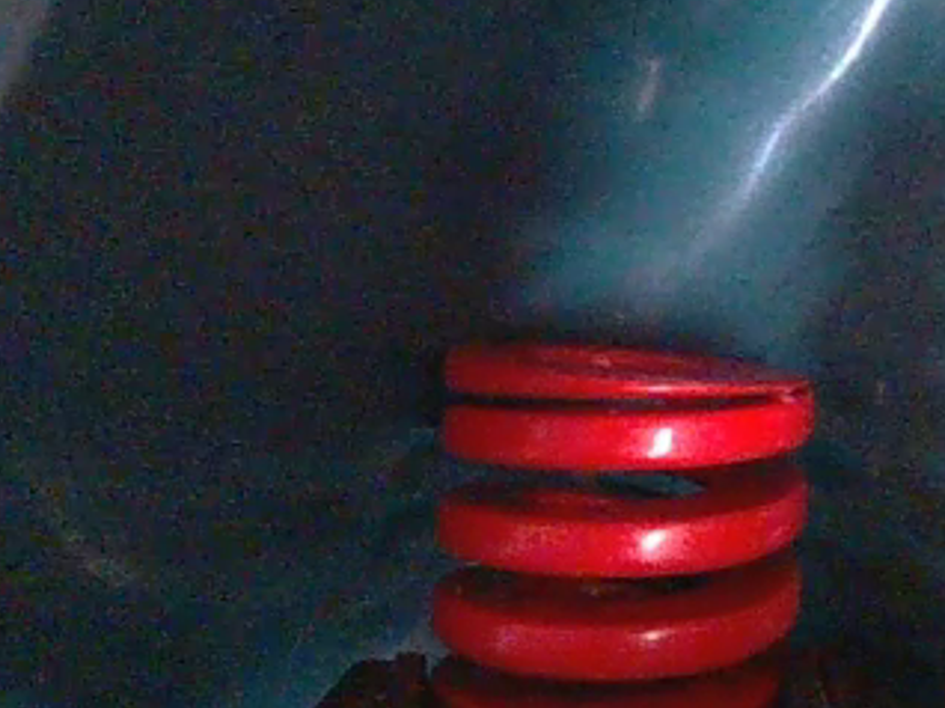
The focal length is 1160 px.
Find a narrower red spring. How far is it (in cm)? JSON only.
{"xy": [619, 620], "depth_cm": 7.9}
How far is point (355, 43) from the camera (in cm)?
6.8
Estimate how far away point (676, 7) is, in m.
0.086
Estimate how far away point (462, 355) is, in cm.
9.0
